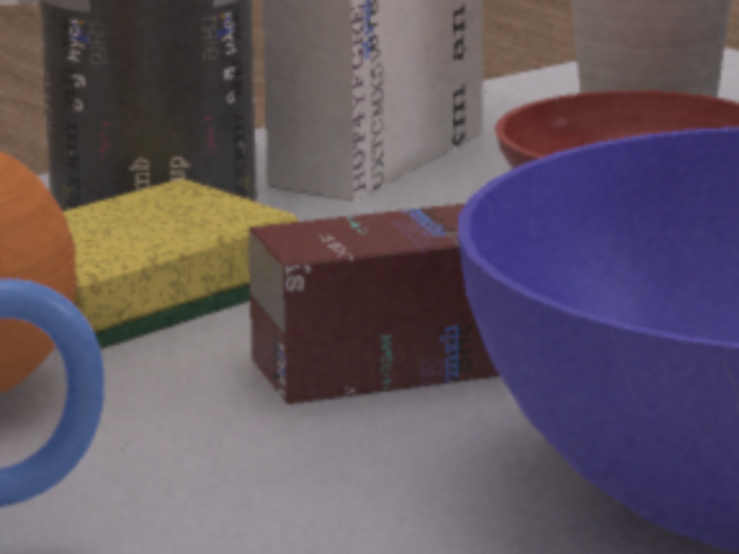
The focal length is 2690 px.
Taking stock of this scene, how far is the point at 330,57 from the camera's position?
0.97 m

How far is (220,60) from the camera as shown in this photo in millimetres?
930

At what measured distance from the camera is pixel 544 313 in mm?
652

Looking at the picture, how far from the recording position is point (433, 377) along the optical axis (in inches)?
31.93

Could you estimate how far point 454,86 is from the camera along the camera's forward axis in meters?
1.04
